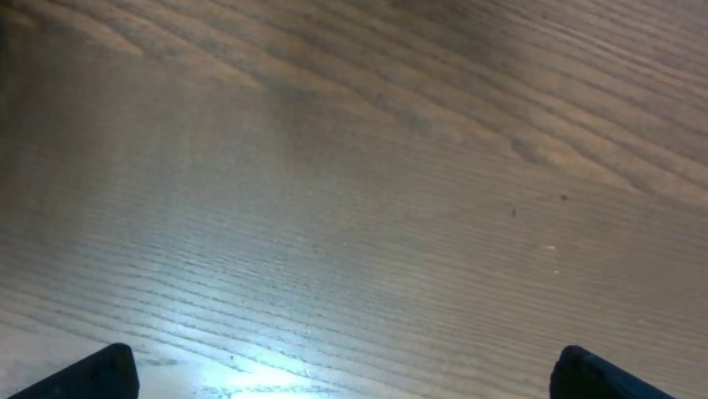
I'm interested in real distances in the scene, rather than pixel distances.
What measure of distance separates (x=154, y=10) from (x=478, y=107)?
0.692 feet

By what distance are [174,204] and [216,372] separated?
113 millimetres

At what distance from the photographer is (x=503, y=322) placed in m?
0.306

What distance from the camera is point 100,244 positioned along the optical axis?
0.868 feet

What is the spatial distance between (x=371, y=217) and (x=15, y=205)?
0.218 m

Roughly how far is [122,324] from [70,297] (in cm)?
3.5

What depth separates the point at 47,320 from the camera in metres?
0.262

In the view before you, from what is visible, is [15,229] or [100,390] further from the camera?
[15,229]

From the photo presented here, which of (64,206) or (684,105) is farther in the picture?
(684,105)

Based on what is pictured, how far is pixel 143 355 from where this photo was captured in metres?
0.272

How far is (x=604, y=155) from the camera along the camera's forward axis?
1.014 feet

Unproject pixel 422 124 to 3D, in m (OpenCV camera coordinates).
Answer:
(0.045, -0.049, 0.289)

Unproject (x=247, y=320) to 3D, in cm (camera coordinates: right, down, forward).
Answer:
(-6.9, 7.8, 28.0)

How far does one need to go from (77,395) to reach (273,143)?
0.212 m

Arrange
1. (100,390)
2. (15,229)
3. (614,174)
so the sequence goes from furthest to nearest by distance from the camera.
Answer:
(614,174) > (15,229) > (100,390)

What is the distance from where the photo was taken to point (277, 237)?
0.919 feet

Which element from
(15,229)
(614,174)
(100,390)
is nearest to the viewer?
(100,390)

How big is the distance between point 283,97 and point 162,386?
0.201 metres

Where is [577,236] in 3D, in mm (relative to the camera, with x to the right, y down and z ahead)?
(157, 26, 310)

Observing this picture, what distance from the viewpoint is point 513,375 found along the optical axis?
30.9cm

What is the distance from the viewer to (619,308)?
318 mm

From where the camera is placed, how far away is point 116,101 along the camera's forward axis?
26.2cm

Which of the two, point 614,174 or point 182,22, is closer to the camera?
point 182,22
